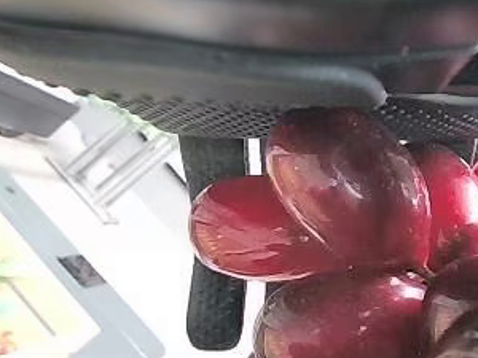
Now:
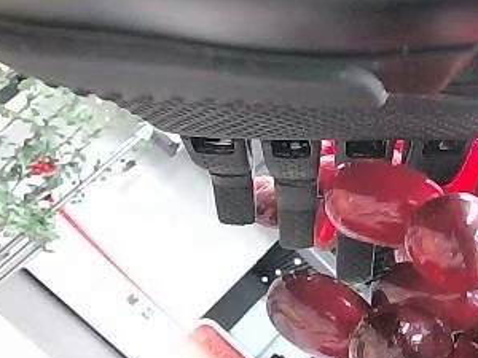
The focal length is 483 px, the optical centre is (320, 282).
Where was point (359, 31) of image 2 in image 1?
on the gripper
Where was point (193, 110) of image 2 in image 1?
on the gripper
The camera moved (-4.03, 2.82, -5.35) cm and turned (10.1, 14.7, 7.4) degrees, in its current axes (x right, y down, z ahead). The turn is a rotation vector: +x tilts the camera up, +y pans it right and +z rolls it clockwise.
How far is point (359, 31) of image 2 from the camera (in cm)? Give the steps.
In image 1: it moves with the camera, so can't triangulate
Estimated depth ≈ 5.0 cm
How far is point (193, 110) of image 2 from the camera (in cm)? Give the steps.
In image 1: it moves with the camera, so can't triangulate
Estimated depth ≈ 7.7 cm
